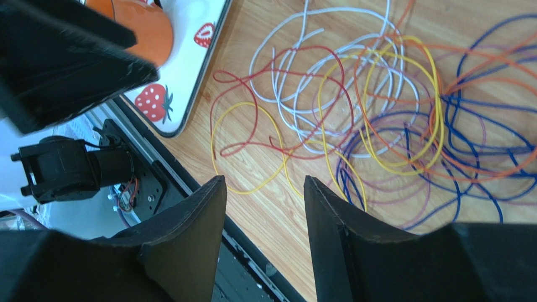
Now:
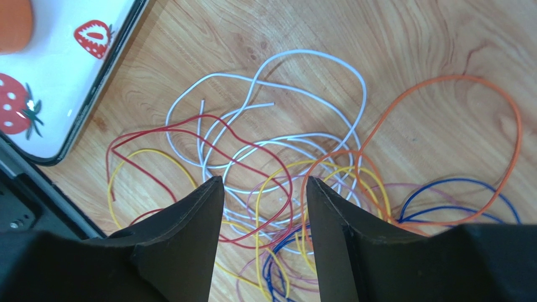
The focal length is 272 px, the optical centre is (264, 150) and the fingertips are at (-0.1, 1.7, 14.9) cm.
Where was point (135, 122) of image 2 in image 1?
[229, 86]
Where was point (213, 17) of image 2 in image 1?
out of view
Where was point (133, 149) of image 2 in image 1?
[228, 108]
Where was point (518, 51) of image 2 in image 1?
out of view
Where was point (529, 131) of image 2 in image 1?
out of view
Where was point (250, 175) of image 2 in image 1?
[314, 96]
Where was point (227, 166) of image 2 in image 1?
[295, 95]
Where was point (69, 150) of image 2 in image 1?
[185, 124]
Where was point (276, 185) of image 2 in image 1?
[336, 97]
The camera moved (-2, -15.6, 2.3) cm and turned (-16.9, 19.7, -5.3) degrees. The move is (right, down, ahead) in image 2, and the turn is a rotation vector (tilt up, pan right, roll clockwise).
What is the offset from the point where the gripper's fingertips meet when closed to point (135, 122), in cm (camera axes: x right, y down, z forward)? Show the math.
Same point in image 1: (229, 86)
Lens distortion: small
Without the rotation = (229, 86) rotated by (16.9, -19.7, 5.3) degrees = (124, -32)
Shift in y = -32 - 122 = -154 px
Pixels from centre = -32 - 150 = -182 px
Depth = (focal length * move down - pixels from centre * move ahead) / shift = (272 * (-15.6) - (-182) * 2.3) / (-154) = (-4243.2 - (-418.6)) / (-154) = -3824.6 / (-154) = 24.8 cm
Right of the camera = (x - centre x) * depth / focal length = (135 - 264) * 24.8 / 272 = -11.8 cm
Down from the camera = (y - centre y) * depth / focal length = (122 - 150) * 24.8 / 272 = -2.6 cm
Offset = (right, down, depth) - fingertips = (-11.8, -2.6, 24.8) - (-0.1, 1.7, 14.9) = (-11.7, -4.3, 9.9) cm
If I closed now, would that point be between the fingertips? no
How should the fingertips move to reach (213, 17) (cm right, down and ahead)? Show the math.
Same point in image 1: out of view, so can't triangulate
Depth by eye: about 19.5 cm
Right of the camera = (x - centre x) * depth / focal length = (213 - 264) * 19.5 / 272 = -3.7 cm
Down from the camera = (y - centre y) * depth / focal length = (17 - 150) * 19.5 / 272 = -9.5 cm
Offset = (right, down, depth) - fingertips = (-3.7, -9.5, 19.5) - (-0.1, 1.7, 14.9) = (-3.6, -11.2, 4.6) cm
If I closed now, would that point be between the fingertips? no
